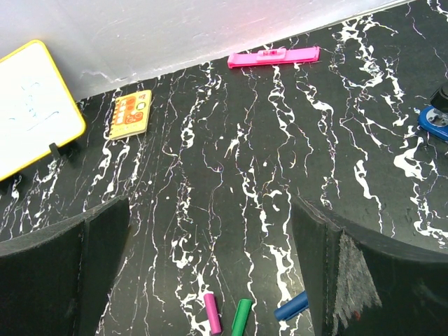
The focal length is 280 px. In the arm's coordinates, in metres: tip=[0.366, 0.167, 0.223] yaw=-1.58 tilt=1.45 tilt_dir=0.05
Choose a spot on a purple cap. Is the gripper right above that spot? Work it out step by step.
Purple cap: at (211, 312)
Spot straight below the gripper: (281, 273)
Error right in the picture ≈ -0.081 m
Error up in the picture ≈ -0.038 m
Picture right, in the arm's axes = (cos(yaw), sin(yaw)) = (cos(-1.58), sin(-1.58)) = (-0.009, -1.000)
Picture up, in the arm's axes = (-sin(yaw), cos(yaw)) = (1.000, -0.009)
Move = error right * picture right + error up * picture up = -0.081 * (-0.009, -1.000) + (-0.038) * (1.000, -0.009) = (-0.037, 0.081) m
Target = tip + move = (0.366, 0.167) + (-0.037, 0.081) = (0.329, 0.248) m
Distance to move = sqrt((-0.037)^2 + 0.081^2) = 0.089 m
Lined up (within 0.02 m)? 0.089 >= 0.02, so no
